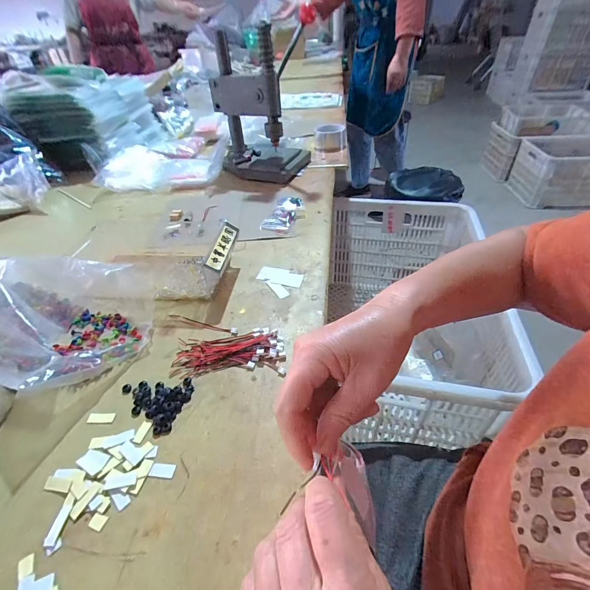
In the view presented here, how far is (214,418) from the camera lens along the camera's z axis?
1.091ft

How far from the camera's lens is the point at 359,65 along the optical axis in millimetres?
1744

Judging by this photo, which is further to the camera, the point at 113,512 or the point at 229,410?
the point at 229,410

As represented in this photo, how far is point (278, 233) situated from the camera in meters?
0.601

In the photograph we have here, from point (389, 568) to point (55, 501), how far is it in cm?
35.3

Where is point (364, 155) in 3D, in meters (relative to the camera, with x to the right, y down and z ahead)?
(0.484, -0.978, 2.221)

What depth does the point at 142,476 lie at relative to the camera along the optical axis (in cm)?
29.2

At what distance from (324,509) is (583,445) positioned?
18.6 cm

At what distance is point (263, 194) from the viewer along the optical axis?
745 millimetres

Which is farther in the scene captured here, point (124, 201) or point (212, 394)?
point (124, 201)

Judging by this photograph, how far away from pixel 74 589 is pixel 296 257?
1.461 ft

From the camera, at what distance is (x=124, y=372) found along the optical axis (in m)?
0.379

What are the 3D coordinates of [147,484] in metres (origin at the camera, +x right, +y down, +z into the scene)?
(-0.134, 0.172, 0.288)

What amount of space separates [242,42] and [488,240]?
8.257 feet

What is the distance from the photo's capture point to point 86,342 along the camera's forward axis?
16.52 inches

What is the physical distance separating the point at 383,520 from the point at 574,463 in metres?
0.263

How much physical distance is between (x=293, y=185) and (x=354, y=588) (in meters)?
0.748

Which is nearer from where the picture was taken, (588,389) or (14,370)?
(588,389)

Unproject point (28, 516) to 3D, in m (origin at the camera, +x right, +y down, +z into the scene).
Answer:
(-0.230, 0.191, 0.274)

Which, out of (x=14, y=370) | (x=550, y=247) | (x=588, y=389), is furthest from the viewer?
(x=14, y=370)

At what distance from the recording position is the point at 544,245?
300mm

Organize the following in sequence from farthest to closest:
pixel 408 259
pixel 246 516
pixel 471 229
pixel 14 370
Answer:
pixel 408 259 > pixel 471 229 > pixel 14 370 > pixel 246 516

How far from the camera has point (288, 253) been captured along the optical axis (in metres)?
0.548
